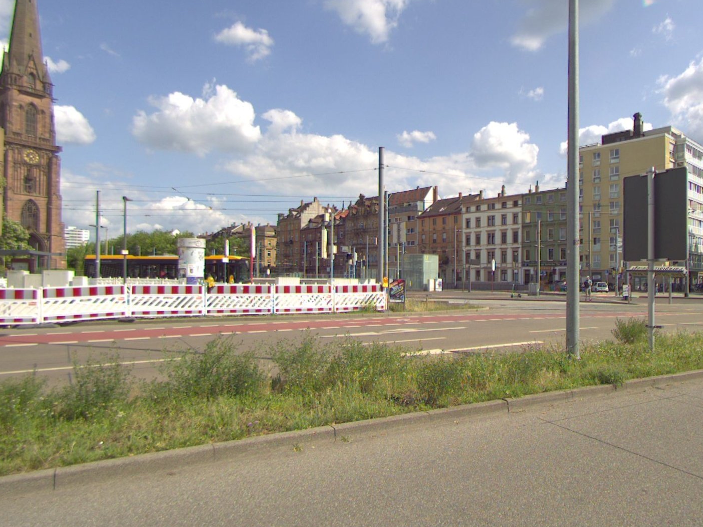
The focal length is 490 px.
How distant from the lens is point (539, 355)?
7.49m

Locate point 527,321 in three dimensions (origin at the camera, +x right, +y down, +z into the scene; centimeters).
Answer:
(548, 172, 1480)

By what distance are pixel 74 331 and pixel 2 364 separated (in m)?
3.87

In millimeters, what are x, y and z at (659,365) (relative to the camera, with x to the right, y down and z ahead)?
(4368, 1393, 6587)

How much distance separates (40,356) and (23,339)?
8.31 ft

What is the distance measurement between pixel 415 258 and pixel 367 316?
4163 centimetres

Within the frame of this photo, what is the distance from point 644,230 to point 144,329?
11.5 metres

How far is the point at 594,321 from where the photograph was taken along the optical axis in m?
15.0

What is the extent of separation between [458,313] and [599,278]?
59.8 meters

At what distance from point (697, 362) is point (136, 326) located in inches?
491

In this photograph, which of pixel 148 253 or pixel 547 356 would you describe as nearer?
pixel 547 356

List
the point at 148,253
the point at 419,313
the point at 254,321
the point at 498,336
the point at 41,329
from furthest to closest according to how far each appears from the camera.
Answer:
1. the point at 148,253
2. the point at 419,313
3. the point at 254,321
4. the point at 41,329
5. the point at 498,336

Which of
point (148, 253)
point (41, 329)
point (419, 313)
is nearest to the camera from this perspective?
point (41, 329)

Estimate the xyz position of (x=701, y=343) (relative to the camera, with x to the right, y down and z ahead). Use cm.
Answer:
(645, 142, 849)

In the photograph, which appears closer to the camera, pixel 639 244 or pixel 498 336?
pixel 639 244

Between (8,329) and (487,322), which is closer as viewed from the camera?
(8,329)

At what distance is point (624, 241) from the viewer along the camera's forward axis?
29.8 ft

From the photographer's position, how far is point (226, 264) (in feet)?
130

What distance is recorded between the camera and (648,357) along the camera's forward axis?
673 centimetres

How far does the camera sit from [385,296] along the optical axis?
1917cm

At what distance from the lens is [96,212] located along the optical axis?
121ft

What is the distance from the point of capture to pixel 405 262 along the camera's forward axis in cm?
5822

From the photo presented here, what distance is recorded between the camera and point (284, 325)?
13.4 meters
